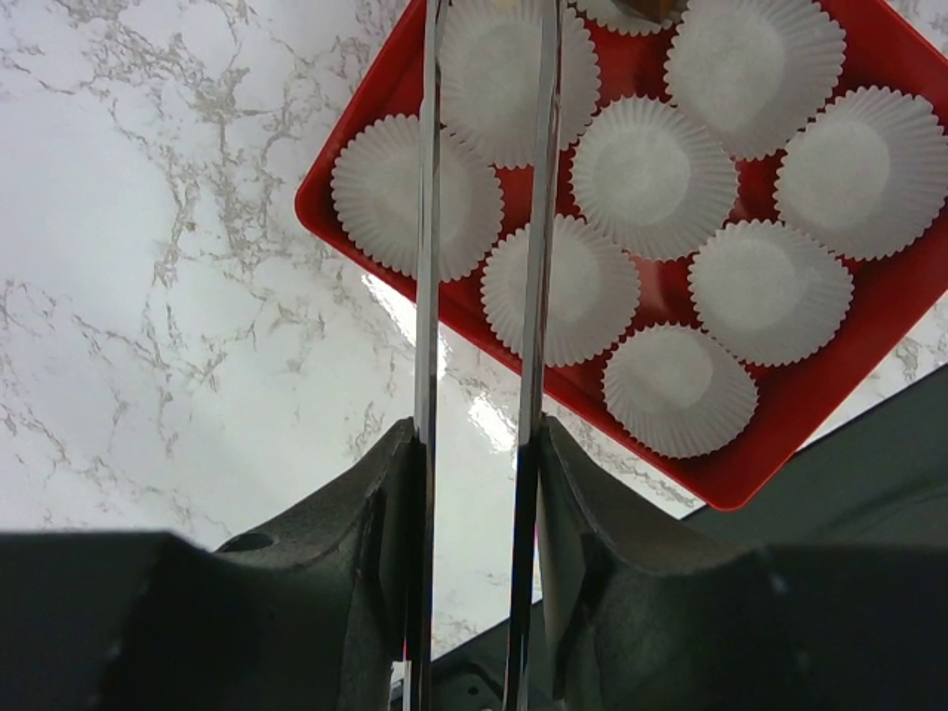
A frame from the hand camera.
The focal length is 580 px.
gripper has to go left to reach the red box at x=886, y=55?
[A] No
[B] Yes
[A] No
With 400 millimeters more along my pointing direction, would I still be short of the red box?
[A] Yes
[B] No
[B] No
